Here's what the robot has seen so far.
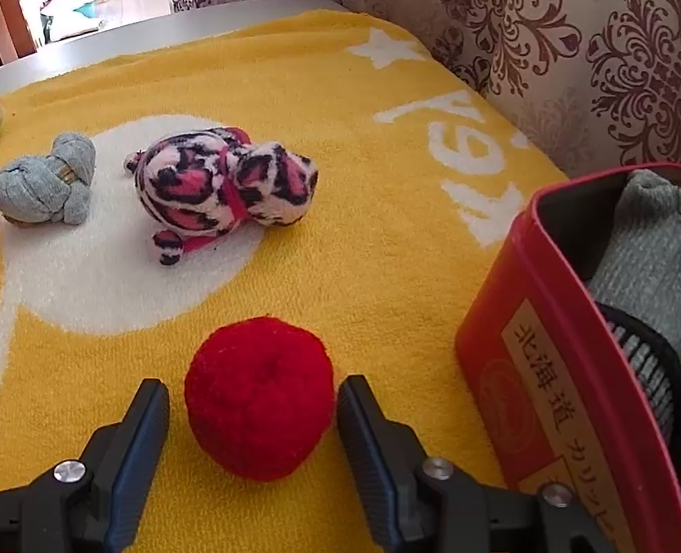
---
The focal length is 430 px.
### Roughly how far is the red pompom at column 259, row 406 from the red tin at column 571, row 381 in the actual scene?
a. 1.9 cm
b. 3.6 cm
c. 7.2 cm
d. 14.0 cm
c

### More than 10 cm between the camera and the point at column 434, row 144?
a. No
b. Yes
b

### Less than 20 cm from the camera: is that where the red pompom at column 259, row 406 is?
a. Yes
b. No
a

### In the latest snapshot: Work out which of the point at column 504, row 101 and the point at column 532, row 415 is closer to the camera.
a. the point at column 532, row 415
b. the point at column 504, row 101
a

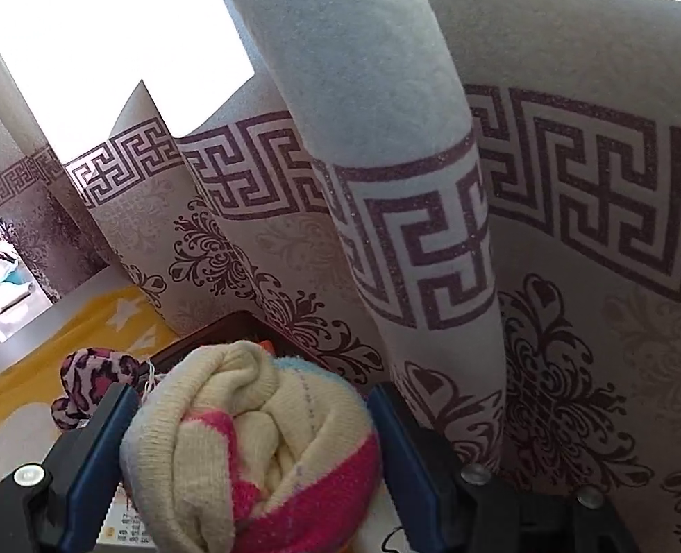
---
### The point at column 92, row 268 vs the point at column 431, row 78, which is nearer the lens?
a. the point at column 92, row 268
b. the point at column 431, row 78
b

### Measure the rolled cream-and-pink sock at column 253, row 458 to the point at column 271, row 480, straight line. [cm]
0.7 cm.

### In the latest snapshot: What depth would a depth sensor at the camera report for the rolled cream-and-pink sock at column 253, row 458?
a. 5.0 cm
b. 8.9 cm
b

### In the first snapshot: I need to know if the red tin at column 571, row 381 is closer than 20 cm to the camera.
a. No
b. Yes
b

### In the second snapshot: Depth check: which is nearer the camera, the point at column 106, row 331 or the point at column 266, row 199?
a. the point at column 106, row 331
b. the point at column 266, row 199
b

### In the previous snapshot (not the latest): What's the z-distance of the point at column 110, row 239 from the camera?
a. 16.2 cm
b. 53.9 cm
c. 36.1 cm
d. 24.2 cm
a

